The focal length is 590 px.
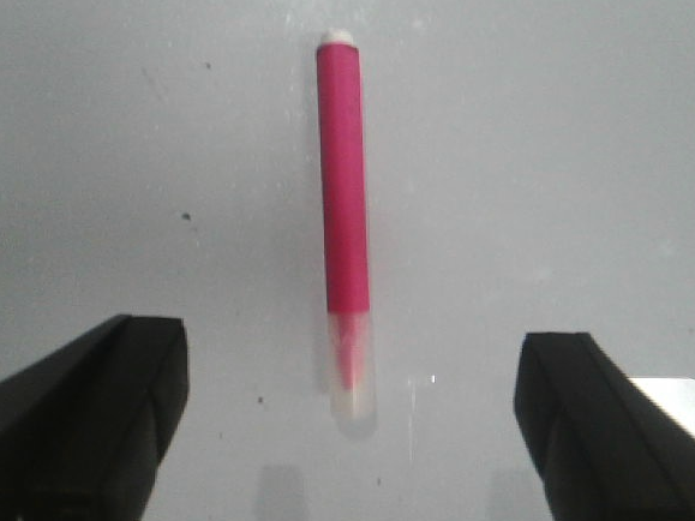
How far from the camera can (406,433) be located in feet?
0.72

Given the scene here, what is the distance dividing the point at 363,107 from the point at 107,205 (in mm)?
103

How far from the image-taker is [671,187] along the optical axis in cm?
21.5

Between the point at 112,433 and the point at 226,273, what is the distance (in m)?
0.14

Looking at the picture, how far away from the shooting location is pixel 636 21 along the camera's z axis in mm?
215

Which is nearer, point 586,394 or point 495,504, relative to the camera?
point 586,394

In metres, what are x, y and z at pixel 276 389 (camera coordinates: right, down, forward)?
(-0.026, 0.048, 0.221)

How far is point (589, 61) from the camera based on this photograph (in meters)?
0.22

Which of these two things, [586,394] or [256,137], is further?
[256,137]

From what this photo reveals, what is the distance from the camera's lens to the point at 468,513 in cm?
21.9

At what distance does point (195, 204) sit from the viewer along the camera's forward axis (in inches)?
8.72

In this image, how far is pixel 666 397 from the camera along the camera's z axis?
21.6cm

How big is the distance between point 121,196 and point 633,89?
0.639ft

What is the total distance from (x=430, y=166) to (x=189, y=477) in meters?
0.14

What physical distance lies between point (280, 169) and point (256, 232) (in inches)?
0.99

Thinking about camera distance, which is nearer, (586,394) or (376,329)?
(586,394)

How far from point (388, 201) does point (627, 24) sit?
0.363ft

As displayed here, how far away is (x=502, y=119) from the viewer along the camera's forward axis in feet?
0.71

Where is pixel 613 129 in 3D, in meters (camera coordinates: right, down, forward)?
(0.099, -0.049, 0.216)

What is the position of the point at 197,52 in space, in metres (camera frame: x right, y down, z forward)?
(-0.057, -0.079, 0.221)

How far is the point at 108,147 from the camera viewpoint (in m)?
0.22
